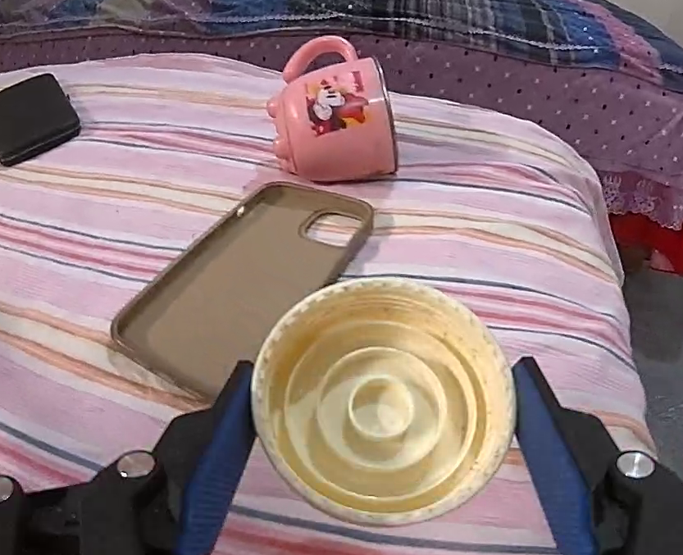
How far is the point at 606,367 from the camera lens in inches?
8.18

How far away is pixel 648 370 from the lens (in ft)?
2.735

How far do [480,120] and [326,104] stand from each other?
0.165 m

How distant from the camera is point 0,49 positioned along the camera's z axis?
968 millimetres

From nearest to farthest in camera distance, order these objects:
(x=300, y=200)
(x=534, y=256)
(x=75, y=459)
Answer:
1. (x=75, y=459)
2. (x=534, y=256)
3. (x=300, y=200)

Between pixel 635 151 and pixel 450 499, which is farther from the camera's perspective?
pixel 635 151

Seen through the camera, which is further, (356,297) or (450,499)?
(356,297)

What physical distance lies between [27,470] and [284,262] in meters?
0.161

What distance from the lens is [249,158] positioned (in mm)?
347

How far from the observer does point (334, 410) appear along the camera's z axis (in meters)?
0.114

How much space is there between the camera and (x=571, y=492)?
7.2 cm

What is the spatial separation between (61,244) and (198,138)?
140 millimetres

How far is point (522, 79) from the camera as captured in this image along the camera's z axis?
75.8 cm

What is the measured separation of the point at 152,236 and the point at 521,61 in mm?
700

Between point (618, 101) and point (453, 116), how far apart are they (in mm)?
522

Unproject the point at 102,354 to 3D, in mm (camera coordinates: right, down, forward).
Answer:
(-108, 36, 210)

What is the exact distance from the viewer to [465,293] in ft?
0.782

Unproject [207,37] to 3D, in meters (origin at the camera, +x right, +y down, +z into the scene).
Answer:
(-0.257, -0.440, 0.844)

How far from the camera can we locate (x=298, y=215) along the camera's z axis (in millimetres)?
294

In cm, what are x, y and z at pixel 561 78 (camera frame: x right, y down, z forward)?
(36.3, -32.8, 73.6)

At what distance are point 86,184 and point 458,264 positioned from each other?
10.13 inches

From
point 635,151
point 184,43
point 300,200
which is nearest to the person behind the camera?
point 300,200
